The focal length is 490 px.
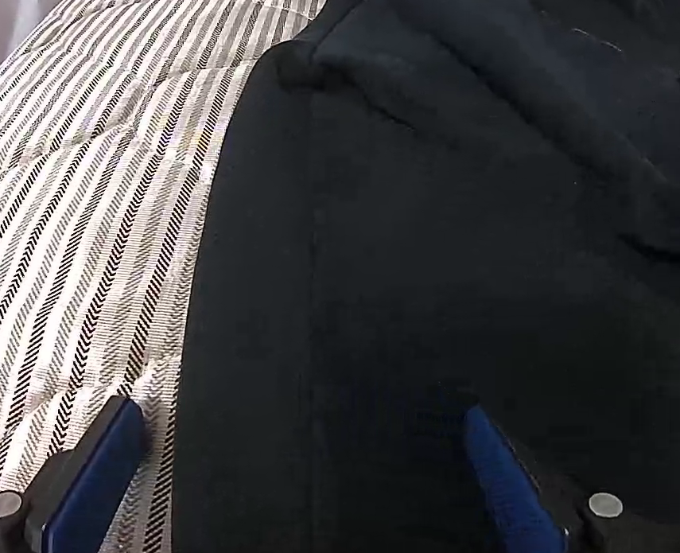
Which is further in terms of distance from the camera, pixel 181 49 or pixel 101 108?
pixel 181 49

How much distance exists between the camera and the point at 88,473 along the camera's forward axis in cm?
7.9

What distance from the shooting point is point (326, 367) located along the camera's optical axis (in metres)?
0.12

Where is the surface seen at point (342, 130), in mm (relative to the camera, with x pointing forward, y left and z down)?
(170, -1, -52)

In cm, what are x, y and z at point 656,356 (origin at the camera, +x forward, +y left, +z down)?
(13.2, -10.1, 2.5)

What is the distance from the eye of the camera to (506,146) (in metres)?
0.17

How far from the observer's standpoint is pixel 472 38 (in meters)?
0.19

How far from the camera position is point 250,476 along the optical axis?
100 millimetres

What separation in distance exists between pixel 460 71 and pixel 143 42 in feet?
0.51

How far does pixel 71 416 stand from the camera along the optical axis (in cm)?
10.6

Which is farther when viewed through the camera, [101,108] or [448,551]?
[101,108]

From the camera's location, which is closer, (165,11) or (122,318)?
(122,318)

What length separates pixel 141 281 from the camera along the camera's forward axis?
0.435 feet

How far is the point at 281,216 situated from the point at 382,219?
0.03m

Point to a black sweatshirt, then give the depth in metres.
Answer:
(552,281), 0.142 metres

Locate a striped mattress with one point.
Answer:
[19,201]

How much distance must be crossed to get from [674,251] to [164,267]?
0.585 feet

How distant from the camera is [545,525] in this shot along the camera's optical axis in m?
0.07

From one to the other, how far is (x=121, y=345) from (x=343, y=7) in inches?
7.23
